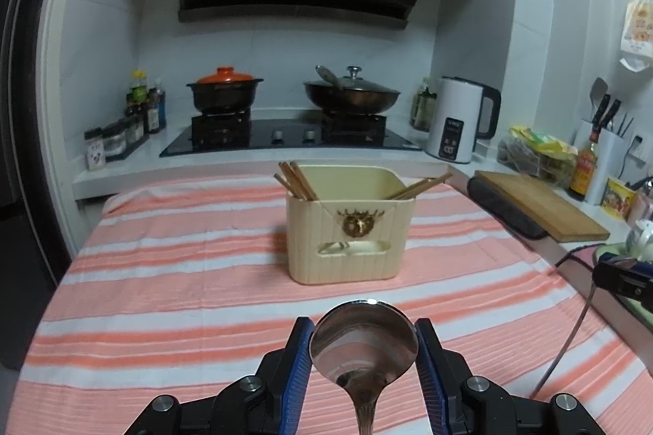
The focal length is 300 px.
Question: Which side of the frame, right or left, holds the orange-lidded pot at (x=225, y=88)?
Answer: Left.

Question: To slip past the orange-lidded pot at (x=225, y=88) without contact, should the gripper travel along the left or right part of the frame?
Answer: Right.

